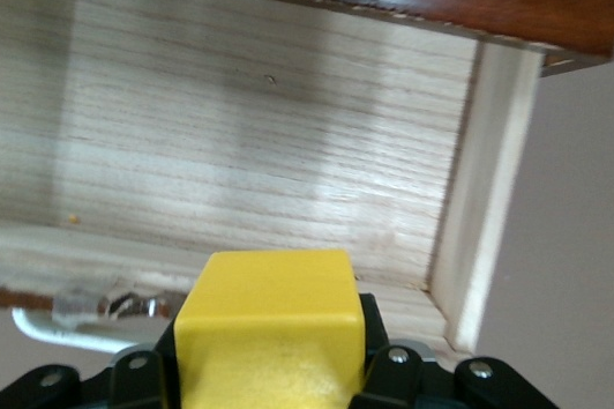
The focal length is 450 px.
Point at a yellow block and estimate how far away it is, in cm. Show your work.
Pixel: (271, 321)
Endpoints: (176, 339), (364, 339)
Size in the image = 364 - 176 = 188 px
Real size ~ 4.9 cm
Distance from the camera = focal length * real size / size in the image = 450 * 4.9 / 188 = 11.7 cm
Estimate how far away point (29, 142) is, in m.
0.258
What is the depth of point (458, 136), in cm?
25.9
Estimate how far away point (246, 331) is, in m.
0.117
